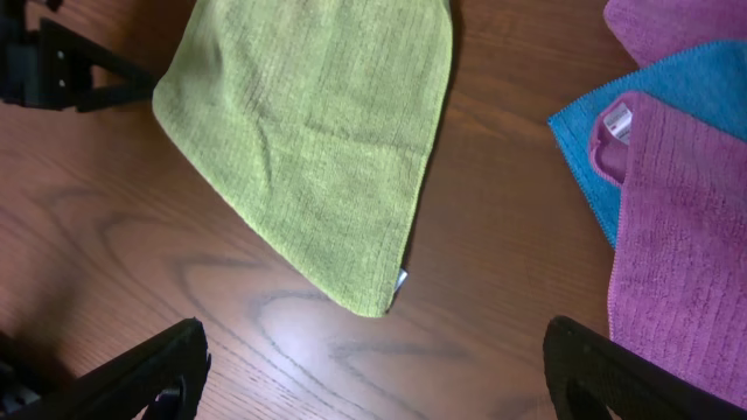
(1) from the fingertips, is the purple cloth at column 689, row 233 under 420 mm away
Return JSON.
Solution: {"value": true}
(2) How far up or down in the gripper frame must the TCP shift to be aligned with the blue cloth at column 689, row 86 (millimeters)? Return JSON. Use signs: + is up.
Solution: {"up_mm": 38}
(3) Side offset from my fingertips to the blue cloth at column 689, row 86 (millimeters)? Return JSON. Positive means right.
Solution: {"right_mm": 230}
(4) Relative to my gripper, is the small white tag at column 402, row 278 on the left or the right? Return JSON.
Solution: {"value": "right"}
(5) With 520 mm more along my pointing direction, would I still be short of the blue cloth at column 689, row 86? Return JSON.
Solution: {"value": false}
